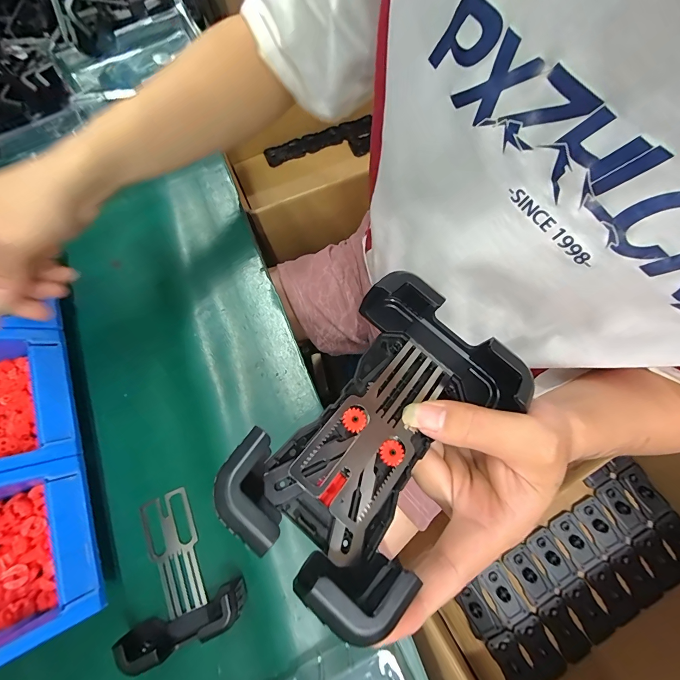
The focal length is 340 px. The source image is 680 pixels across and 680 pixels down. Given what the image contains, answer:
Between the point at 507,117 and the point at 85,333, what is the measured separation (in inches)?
16.22

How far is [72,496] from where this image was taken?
0.282m

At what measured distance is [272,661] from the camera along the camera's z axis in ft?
0.934

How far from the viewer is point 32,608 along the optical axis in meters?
0.272

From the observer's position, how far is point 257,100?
0.339 meters

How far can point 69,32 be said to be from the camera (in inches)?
16.54

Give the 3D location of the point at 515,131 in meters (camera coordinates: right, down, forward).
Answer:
(0.105, -0.125, 0.204)

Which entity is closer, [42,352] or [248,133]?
[42,352]

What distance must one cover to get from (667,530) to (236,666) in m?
0.925

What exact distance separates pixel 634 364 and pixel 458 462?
0.163 meters

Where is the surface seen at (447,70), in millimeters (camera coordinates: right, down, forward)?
(68, -170, 214)

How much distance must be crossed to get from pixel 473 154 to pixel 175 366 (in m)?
0.328

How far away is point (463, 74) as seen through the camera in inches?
8.05

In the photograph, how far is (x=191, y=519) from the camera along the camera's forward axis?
0.310 meters

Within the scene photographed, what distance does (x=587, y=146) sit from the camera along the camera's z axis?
0.182 m

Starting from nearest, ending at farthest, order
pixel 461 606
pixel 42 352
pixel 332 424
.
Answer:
1. pixel 332 424
2. pixel 42 352
3. pixel 461 606

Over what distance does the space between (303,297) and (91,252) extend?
0.265m

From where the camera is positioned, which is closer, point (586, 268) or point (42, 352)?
point (586, 268)

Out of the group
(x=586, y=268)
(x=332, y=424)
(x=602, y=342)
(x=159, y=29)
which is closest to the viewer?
(x=332, y=424)

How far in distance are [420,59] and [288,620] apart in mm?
446

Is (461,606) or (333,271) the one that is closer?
(333,271)

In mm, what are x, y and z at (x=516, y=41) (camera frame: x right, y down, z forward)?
(94, -158, 181)

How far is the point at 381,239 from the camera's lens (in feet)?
1.229
